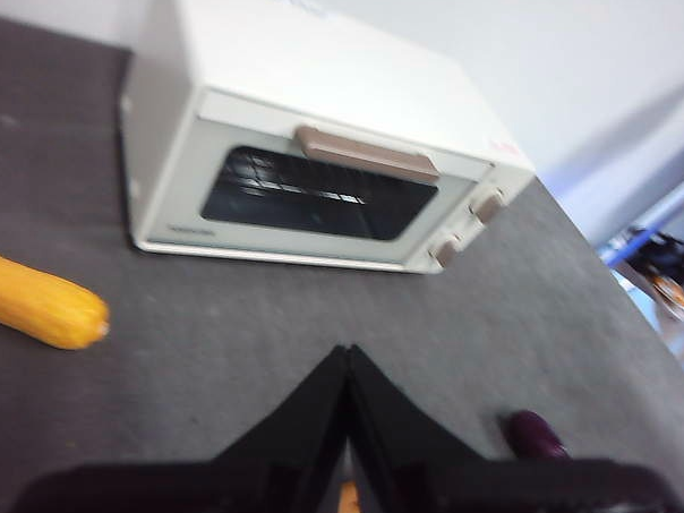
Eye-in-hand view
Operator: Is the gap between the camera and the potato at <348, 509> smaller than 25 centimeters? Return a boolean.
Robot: False
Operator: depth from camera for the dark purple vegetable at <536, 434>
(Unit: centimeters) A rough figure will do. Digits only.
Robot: 53
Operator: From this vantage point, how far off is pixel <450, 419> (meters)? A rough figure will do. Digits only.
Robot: 0.53
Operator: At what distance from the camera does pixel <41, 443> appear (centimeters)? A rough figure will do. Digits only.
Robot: 34
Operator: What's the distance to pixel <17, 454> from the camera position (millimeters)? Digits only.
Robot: 328
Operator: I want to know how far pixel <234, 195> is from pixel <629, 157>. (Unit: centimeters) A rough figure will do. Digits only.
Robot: 131
